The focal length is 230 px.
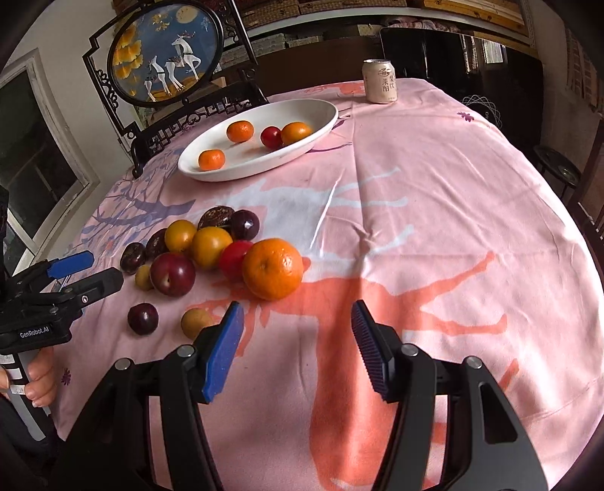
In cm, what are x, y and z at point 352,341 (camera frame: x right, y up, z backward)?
(3.2, -5.6, -12.7)

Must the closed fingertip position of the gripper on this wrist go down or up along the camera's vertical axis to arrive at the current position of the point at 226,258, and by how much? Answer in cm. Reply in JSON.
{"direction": "up", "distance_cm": 2.7}

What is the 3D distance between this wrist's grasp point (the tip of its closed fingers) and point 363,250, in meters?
0.07

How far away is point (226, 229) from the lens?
8.02 inches

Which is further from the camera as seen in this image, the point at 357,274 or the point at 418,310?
the point at 357,274

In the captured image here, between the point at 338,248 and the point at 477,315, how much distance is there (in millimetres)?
114

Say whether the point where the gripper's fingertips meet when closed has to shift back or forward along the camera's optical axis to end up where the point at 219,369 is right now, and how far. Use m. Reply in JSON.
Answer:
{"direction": "back", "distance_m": 0.054}

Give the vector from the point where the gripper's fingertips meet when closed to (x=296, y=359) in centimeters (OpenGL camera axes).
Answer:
(-0.3, -3.2, -0.1)

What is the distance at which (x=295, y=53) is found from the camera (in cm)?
86.2

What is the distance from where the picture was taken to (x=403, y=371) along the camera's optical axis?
0.07 metres

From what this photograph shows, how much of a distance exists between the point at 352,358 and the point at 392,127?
0.30 m

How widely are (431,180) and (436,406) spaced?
195 millimetres

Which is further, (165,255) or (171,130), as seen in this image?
(171,130)

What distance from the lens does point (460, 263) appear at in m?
0.14

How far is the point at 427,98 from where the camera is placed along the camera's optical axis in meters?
0.35

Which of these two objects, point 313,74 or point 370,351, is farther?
point 313,74

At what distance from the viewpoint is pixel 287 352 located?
13.4 centimetres

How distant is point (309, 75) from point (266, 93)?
254mm

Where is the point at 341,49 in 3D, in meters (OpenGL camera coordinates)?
(0.205, 0.942, -0.801)

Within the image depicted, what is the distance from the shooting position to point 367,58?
808mm

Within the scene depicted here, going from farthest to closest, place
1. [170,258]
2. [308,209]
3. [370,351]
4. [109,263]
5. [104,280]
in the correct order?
1. [109,263]
2. [308,209]
3. [170,258]
4. [104,280]
5. [370,351]

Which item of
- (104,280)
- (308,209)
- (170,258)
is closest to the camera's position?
(104,280)

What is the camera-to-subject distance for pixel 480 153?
20.2 centimetres

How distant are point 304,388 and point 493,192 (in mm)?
238

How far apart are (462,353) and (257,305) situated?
0.14 meters

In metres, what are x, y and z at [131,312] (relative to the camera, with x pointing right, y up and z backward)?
(-0.143, -0.057, -0.155)

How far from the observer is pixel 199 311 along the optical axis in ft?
0.49
